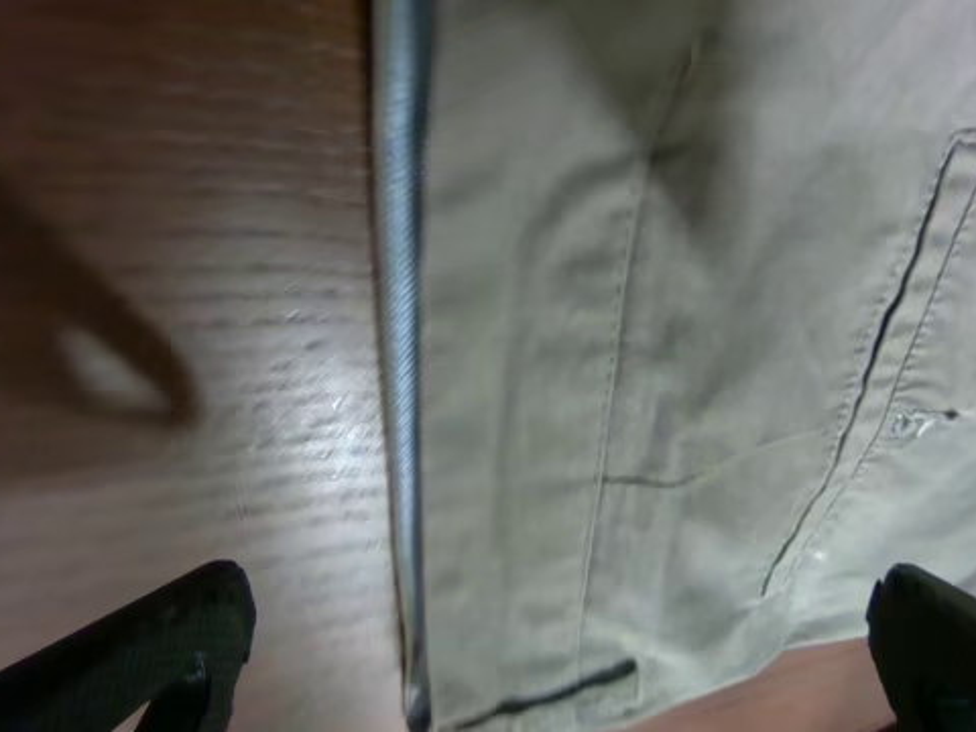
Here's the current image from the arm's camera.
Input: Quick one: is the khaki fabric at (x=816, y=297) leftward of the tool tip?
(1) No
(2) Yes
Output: 1
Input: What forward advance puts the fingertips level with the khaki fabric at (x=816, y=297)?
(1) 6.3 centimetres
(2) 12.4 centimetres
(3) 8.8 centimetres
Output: 1
